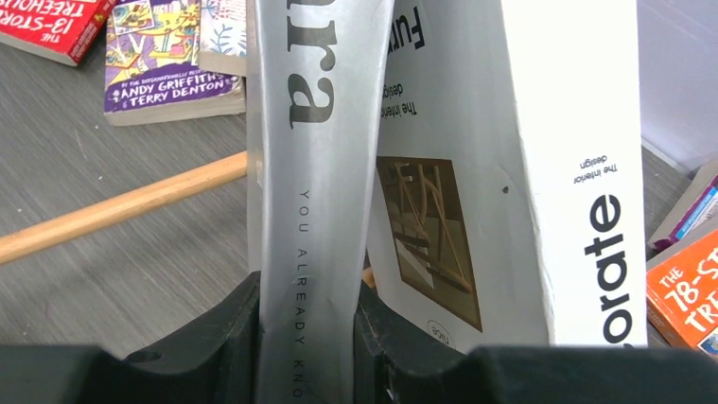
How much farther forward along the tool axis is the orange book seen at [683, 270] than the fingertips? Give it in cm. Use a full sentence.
In the pointing direction, the distance still to close between the jaws and the orange book seen at [683, 270] is 10.5 centimetres.
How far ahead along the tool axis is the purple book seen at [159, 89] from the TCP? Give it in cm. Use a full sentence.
Measured along the approach axis, the fingertips are short of the purple book seen at [159, 89] by 26.5 centimetres.
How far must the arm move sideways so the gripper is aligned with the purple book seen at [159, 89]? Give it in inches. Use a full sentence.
For the fingers to line up with the purple book seen at [159, 89], the hand should shift 5.5 inches left.
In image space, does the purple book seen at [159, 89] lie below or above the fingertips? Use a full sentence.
In the 2D image, the purple book seen at [159, 89] is above the fingertips.
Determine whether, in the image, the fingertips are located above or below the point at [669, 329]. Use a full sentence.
In the image, the fingertips are above the point at [669, 329].
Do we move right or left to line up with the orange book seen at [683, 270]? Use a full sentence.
With respect to the fingers, the orange book seen at [683, 270] is located on the right.
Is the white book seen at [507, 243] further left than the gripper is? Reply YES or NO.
NO.
